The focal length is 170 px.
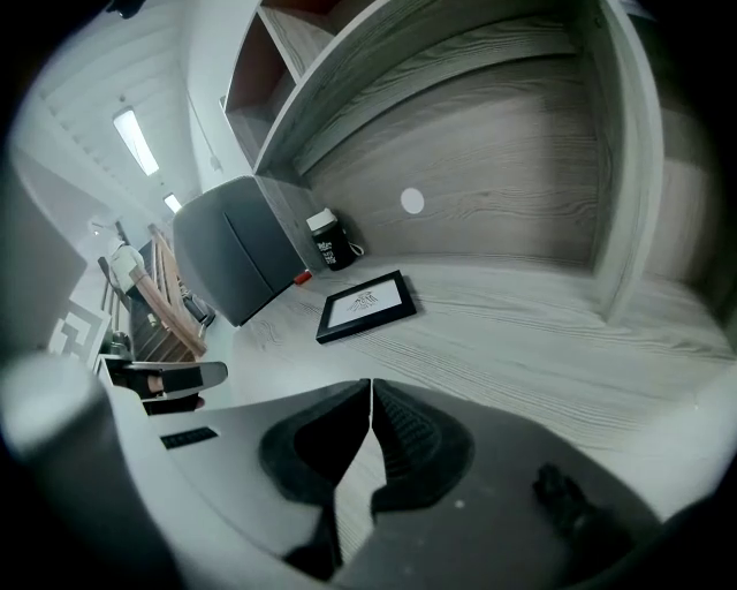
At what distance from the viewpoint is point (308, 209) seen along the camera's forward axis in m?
0.464

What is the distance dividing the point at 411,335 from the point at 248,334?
0.407m

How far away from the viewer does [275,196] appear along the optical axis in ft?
1.293

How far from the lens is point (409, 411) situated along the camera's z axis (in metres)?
0.064

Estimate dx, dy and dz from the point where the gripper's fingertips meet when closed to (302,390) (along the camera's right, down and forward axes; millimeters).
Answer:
(-83, 70, 93)

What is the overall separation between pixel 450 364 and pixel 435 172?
0.281 m

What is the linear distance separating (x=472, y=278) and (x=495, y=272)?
38 millimetres

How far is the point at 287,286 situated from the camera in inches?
25.67

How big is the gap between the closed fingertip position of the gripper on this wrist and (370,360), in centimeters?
10.0

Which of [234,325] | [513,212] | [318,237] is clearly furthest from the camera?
[234,325]

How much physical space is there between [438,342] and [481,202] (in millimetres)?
222

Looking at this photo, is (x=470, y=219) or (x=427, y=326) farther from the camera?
(x=470, y=219)

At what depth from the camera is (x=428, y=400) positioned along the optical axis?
70 millimetres

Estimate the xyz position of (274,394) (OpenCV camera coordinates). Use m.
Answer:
(-0.137, 0.141, 0.207)

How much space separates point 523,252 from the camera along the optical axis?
0.737ft

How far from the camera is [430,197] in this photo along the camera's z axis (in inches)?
10.83

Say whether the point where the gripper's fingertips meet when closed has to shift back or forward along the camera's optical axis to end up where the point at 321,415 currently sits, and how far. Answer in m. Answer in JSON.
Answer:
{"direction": "back", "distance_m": 0.049}

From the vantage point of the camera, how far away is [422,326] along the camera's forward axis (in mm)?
212

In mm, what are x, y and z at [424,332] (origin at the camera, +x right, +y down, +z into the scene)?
(64, 46, 203)

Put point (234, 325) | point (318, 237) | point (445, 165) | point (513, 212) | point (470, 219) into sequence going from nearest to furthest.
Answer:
point (513, 212), point (445, 165), point (470, 219), point (318, 237), point (234, 325)

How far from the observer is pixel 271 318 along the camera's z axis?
0.398 metres

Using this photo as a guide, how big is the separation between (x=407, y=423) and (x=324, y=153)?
18.88 inches

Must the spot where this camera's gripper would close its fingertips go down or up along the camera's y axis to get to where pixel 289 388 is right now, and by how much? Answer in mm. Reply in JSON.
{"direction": "down", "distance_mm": 76}

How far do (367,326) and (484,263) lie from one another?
216 millimetres

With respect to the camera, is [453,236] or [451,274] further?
[453,236]

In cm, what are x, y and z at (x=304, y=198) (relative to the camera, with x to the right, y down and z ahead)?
(-19.6, -27.9, 45.0)

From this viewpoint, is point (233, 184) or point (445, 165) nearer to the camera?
point (445, 165)
